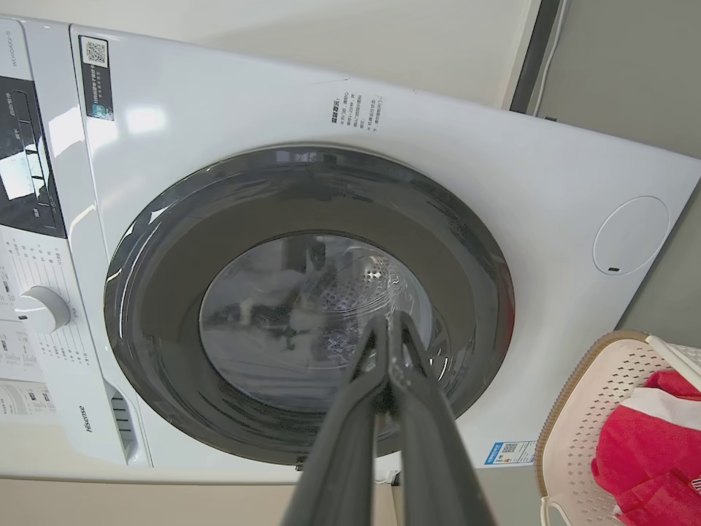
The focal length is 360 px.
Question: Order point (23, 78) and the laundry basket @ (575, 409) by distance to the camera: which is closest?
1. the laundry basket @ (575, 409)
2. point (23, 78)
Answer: 2

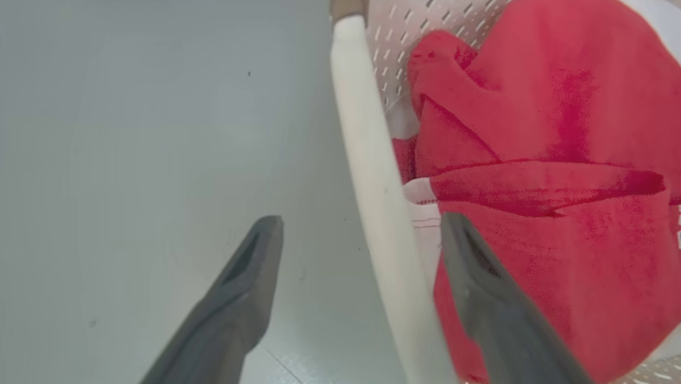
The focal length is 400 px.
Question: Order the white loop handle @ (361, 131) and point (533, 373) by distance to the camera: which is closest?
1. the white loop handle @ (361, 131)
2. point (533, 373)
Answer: 2

